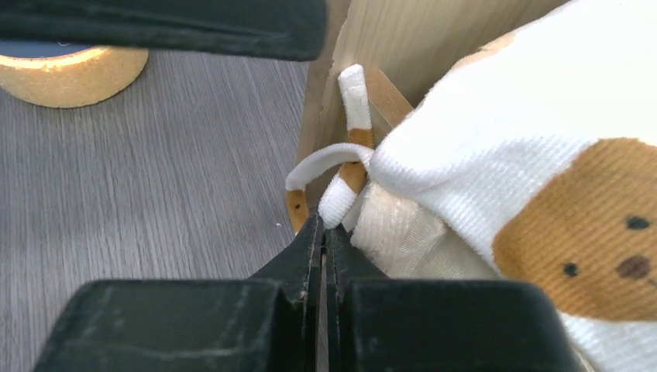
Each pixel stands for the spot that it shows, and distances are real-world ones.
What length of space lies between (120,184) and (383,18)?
7.80 inches

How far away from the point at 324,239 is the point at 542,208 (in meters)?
0.067

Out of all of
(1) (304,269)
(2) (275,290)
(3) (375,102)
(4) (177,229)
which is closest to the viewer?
(2) (275,290)

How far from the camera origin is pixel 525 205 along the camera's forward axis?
79 millimetres

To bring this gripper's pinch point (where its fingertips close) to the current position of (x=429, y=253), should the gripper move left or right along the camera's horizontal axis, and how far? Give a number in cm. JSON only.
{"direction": "right", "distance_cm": 3.3}

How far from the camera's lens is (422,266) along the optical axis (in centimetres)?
10.6

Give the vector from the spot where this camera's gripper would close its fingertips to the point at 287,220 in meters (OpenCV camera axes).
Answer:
(-0.026, 0.006, 0.080)

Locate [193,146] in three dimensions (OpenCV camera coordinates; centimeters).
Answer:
(-10.0, -2.9, 24.3)

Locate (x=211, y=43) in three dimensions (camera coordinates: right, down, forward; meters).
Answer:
(-0.022, -0.027, 0.062)

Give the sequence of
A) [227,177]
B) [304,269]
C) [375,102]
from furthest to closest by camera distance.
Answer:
[227,177] → [375,102] → [304,269]

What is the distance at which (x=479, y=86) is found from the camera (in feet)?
0.299

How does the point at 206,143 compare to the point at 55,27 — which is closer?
the point at 55,27

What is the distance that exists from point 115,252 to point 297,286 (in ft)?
0.586

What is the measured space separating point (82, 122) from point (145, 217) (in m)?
0.092

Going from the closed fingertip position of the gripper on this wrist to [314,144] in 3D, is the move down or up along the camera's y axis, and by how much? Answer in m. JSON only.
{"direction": "up", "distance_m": 0.037}

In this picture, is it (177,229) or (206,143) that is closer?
(177,229)

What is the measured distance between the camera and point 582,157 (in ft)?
0.230

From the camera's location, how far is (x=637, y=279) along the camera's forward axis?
6.5 centimetres

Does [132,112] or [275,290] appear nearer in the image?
[275,290]

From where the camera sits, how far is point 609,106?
72 mm

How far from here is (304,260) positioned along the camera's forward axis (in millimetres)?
94

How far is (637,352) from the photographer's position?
67 millimetres

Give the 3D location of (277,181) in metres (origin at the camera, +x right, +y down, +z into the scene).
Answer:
(-0.038, -0.004, 0.241)

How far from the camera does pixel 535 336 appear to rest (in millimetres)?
31

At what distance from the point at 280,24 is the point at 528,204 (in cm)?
6.9

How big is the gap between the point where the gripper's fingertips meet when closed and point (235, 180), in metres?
0.110

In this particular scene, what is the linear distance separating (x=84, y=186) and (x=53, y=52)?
89 millimetres
